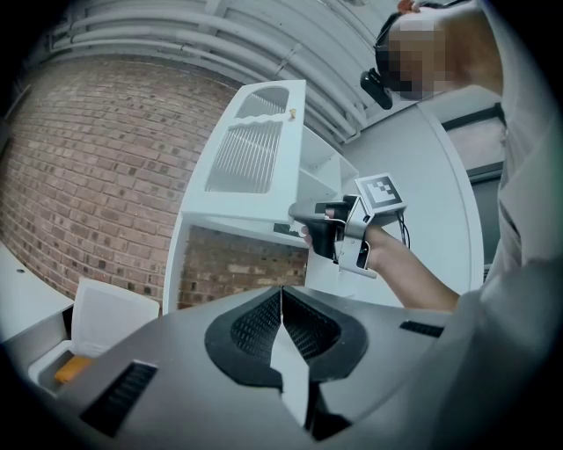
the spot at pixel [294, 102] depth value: 380 millimeters
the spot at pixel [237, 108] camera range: 425 millimeters
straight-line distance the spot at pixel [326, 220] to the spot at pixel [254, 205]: 154 millimeters
